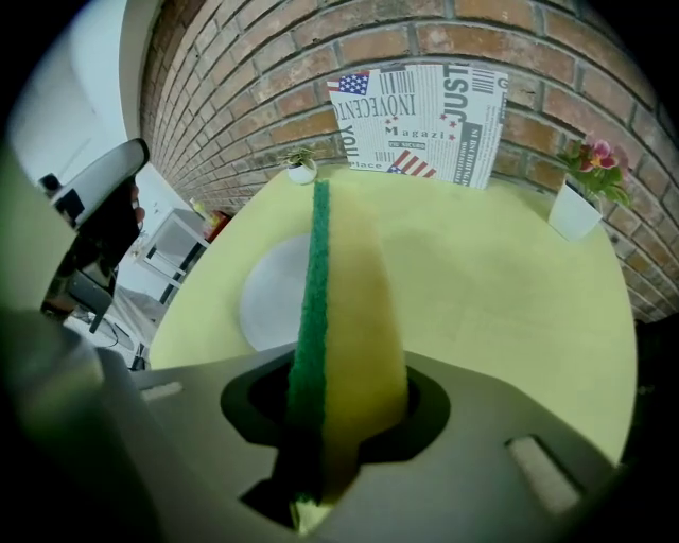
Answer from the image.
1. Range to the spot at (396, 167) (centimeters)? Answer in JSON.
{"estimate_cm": 25.1}
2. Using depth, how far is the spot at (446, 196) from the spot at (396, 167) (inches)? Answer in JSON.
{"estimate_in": 4.1}
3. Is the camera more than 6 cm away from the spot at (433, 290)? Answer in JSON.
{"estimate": true}
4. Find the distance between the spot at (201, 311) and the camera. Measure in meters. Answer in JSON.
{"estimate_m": 0.209}
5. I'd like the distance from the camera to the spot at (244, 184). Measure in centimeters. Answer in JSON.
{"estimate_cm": 59.1}
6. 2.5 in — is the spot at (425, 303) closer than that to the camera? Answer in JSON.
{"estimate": false}
